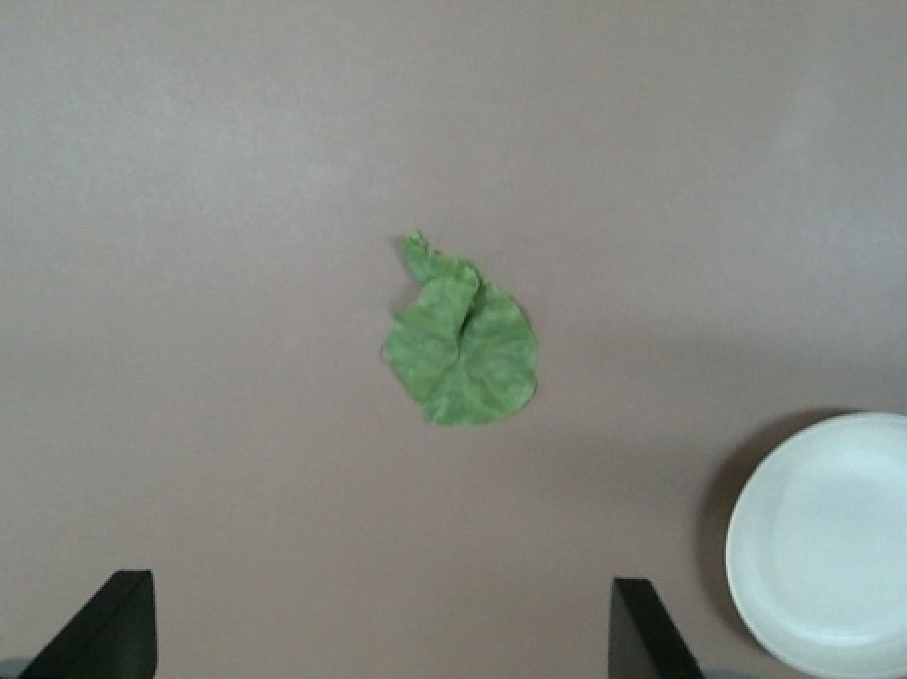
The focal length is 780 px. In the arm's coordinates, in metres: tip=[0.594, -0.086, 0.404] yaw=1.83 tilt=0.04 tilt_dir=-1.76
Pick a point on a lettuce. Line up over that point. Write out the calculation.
Lettuce: pixel (461, 357)
Going straight down, the gripper lands at: (439, 370)
Gap right in the picture: about 0.016 m
Gap up in the picture: about 0.009 m
Picture right, in the arm's axes = (cos(yaw), sin(yaw)) = (cos(1.83), sin(1.83)) = (-0.256, 0.967)
Picture up, in the arm's axes = (-sin(yaw), cos(yaw)) = (-0.967, -0.256)
Move = gap right * picture right + gap up * picture up = 0.016 * (-0.256, 0.967) + 0.009 * (-0.967, -0.256) = (-0.013, 0.013) m
New position = tip + move = (0.594, -0.086) + (-0.013, 0.013) = (0.581, -0.073) m
Distance to move = sqrt((-0.013)^2 + 0.013^2) = 0.018 m
Lined up before moving (within 0.02 m)? 0.018 < 0.02, so yes
